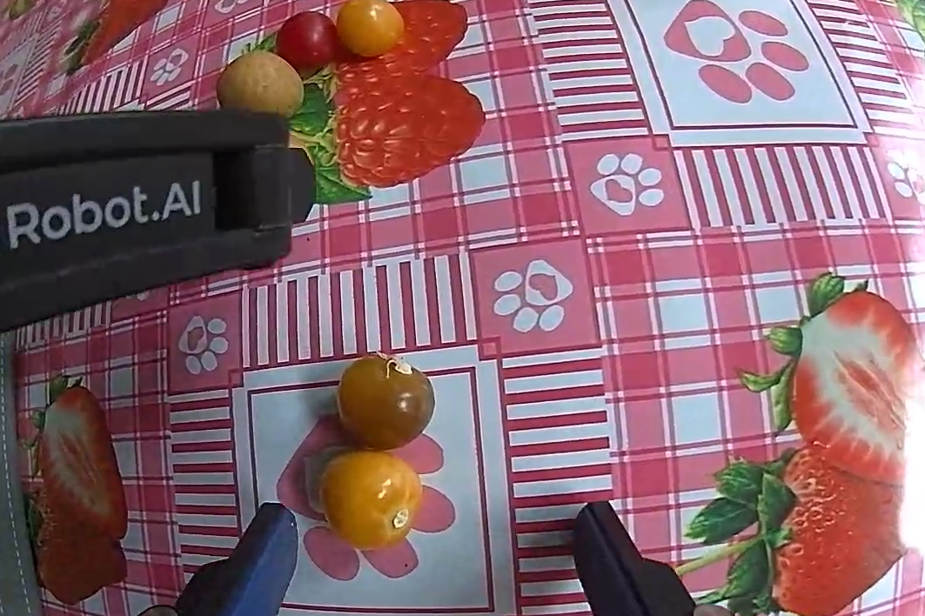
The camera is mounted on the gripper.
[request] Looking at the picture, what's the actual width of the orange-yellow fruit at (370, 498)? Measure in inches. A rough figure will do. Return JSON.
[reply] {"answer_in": 1}
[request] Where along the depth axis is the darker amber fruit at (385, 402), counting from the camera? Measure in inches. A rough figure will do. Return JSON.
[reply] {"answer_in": 5}
